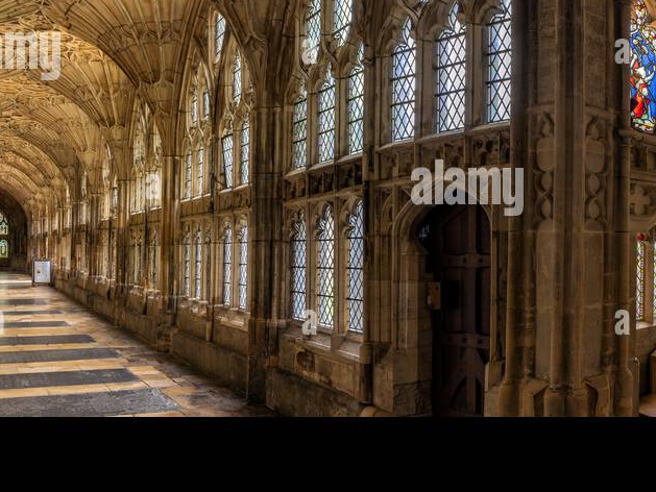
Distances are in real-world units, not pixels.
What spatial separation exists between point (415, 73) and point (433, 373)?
4020mm

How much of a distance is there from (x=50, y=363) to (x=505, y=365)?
497 inches

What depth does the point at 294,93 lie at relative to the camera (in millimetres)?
12529

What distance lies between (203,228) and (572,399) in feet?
40.0

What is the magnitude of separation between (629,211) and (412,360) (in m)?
3.49

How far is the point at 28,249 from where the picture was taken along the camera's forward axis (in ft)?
229

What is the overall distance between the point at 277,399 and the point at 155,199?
1183 cm

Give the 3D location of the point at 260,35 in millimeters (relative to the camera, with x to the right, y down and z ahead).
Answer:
(-1166, -3811, 12731)

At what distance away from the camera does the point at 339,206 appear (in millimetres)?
10454

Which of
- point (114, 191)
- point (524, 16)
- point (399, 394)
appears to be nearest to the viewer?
point (524, 16)

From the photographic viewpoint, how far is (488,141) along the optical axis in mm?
7334

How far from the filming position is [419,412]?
9008 mm

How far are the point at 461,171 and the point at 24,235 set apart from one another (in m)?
75.5

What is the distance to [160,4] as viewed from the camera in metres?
18.5

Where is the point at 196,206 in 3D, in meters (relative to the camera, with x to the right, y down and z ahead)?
(-3.13, -0.97, 17.77)

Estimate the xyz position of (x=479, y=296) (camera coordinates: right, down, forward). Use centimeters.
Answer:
(194, 66, 854)

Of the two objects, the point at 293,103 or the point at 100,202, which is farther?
the point at 100,202

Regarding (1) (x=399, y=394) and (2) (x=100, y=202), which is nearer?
(1) (x=399, y=394)

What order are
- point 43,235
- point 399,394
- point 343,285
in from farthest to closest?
point 43,235 → point 343,285 → point 399,394

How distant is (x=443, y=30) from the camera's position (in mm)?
8567

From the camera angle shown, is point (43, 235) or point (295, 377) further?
point (43, 235)

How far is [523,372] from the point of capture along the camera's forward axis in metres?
6.65

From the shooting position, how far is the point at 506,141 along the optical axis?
7064 millimetres
